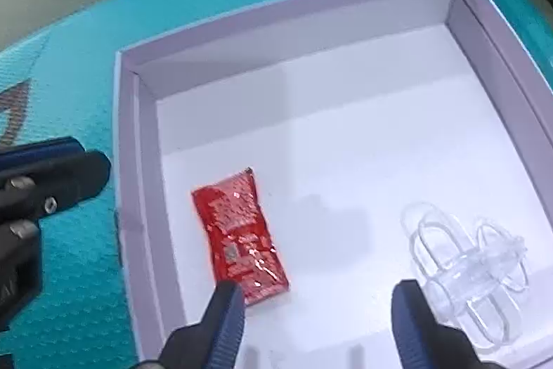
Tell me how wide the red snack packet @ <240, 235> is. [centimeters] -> 3.4 centimeters.
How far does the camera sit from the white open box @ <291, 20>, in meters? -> 0.249 meters.
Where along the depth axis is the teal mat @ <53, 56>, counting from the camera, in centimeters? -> 32.0 centimeters.
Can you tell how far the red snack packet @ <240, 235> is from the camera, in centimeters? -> 22.8 centimeters.
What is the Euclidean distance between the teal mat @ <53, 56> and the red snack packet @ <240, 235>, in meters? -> 0.253 meters.
